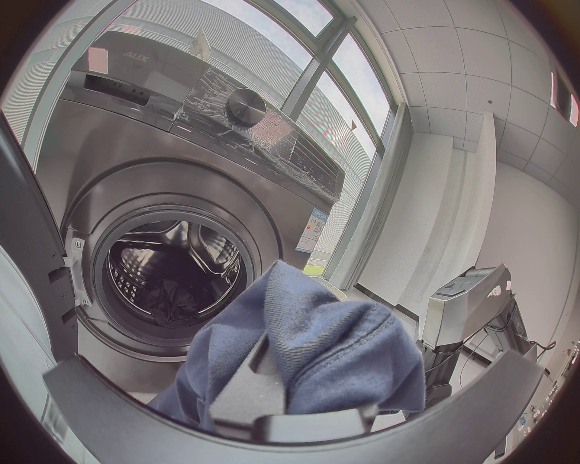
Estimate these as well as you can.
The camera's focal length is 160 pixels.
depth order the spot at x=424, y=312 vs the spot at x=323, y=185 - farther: the spot at x=424, y=312
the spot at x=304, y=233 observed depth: 1.2ft
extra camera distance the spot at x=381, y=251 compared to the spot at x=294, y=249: 5.7ft
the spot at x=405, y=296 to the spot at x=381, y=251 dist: 2.5ft
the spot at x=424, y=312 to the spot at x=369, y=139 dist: 8.2ft
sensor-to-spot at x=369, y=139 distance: 5.4ft
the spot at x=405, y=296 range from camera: 6.1ft
